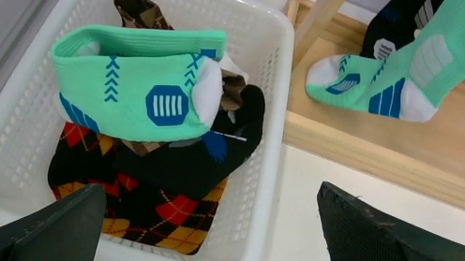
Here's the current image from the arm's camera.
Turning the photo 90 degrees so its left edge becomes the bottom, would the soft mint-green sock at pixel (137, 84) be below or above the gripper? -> below
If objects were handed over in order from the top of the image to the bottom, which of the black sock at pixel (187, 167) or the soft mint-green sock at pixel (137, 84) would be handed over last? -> the black sock
